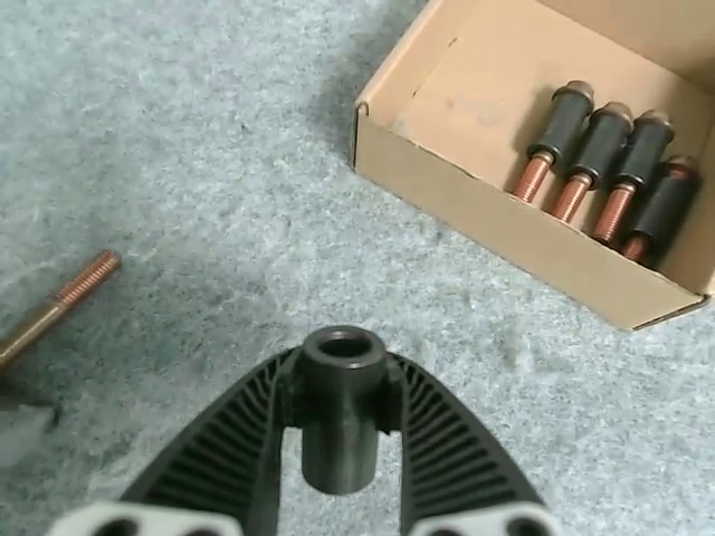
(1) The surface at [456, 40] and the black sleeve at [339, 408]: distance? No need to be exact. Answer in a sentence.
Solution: The real-world distance between the surface at [456, 40] and the black sleeve at [339, 408] is approximately 23 cm.
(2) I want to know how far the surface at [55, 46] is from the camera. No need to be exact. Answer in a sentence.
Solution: The camera sees the surface at [55, 46] at a depth of 25 cm.
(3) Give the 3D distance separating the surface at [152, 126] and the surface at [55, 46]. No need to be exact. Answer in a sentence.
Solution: The estimated distance from the surface at [55, 46] to the surface at [152, 126] is 7 cm.
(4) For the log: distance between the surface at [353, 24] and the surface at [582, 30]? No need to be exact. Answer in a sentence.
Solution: The actual distance between the surface at [353, 24] and the surface at [582, 30] is close to 13 cm.
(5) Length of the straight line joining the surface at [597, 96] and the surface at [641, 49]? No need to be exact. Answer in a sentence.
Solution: The real-world distance between the surface at [597, 96] and the surface at [641, 49] is approximately 4 cm.
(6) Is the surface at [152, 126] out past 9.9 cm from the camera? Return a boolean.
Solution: True
